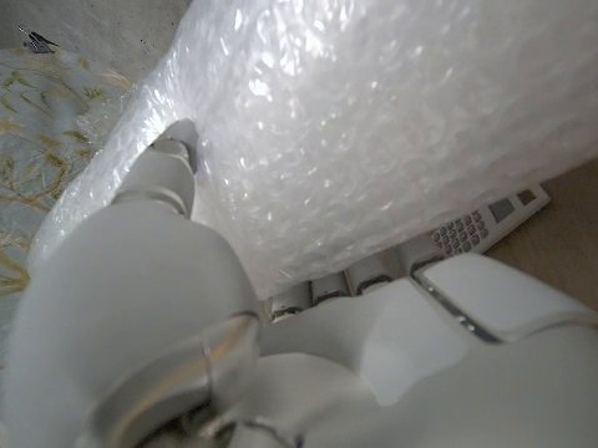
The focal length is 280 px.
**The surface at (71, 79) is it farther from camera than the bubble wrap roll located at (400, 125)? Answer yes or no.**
Yes

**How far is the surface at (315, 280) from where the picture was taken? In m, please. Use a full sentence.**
The distance from the camera to the surface at (315, 280) is 0.108 m.

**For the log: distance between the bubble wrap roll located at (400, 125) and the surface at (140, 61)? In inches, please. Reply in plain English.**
Straight-line distance, the bubble wrap roll located at (400, 125) to the surface at (140, 61): 42.2 in.

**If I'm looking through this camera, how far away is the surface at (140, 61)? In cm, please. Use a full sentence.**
The surface at (140, 61) is at a depth of 88.9 cm.

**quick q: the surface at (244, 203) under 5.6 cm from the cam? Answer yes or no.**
No

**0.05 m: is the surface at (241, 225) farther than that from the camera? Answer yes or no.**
Yes

